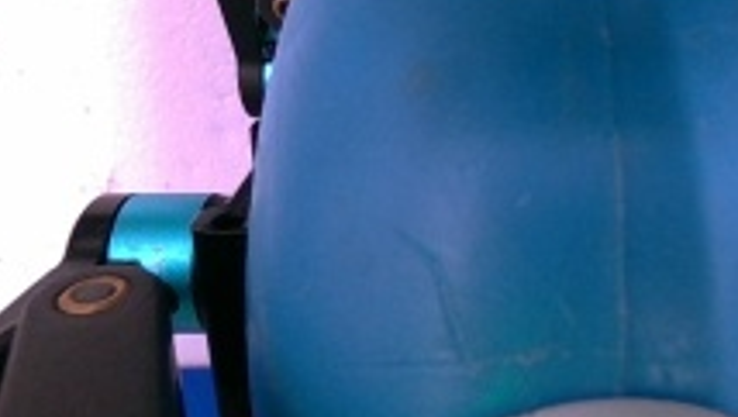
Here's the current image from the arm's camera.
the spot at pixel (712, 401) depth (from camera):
6.1 cm.
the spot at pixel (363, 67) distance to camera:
6.7 cm.
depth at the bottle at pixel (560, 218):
6.2 cm.
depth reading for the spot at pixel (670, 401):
6.1 cm.
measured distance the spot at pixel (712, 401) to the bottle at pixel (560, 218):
2.0 cm.
